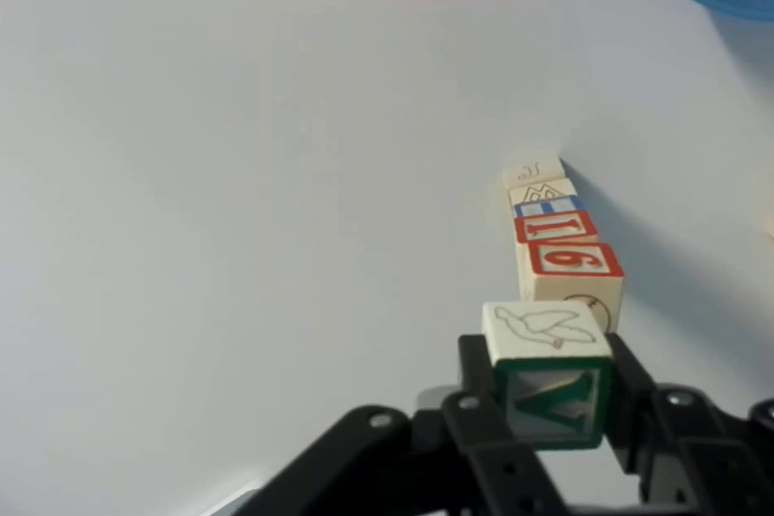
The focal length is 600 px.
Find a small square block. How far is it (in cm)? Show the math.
Location: (560, 225)
Endpoints: (515, 226), (594, 226)
Apparent size = 594 - 515 = 79 px
Actual size ~ 3.1 cm
Distance from the camera = focal length * actual size / apparent size = 600 * 3.1 / 79 = 23.5 cm
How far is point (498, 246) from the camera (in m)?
0.355
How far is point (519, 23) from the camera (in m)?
0.294
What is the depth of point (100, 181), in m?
0.344
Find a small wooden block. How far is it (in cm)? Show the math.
Location: (542, 190)
Endpoints: (509, 198), (572, 185)
Apparent size = sqrt((572 - 509)**2 + (198 - 185)**2) = 64 px
Actual size ~ 3.1 cm
Distance from the camera = focal length * actual size / apparent size = 600 * 3.1 / 64 = 29.1 cm
